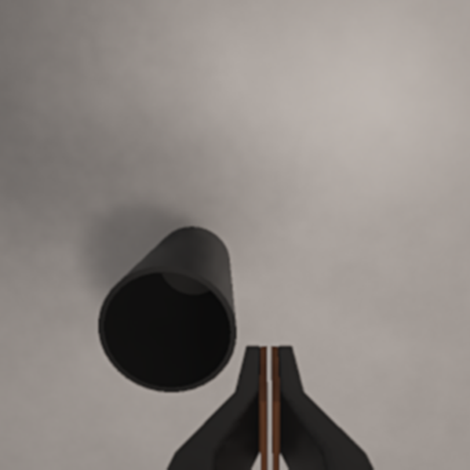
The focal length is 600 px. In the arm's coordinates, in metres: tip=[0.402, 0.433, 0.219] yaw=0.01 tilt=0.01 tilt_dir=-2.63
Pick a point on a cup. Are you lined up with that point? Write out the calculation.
Cup: at (172, 314)
Where the gripper would land: (272, 192)
Offset right in the image ≈ -0.063 m
Offset up in the image ≈ -0.070 m
Image right, in the arm's axes = (cos(yaw), sin(yaw)) = (cos(0.01), sin(0.01)) = (1.000, 0.010)
Image up, in the arm's axes = (-sin(yaw), cos(yaw)) = (-0.010, 1.000)
Move = offset right × image right + offset up × image up = -0.063 × (1.000, 0.010) + (-0.070) × (-0.010, 1.000) = (-0.062, -0.071) m
New position = tip + move = (0.402, 0.433) + (-0.062, -0.071) = (0.340, 0.362) m
Length of the move = √((-0.062)² + (-0.071)²) = 0.094 m
Lined up (within 0.02 m)? 0.094 ≥ 0.02, so no
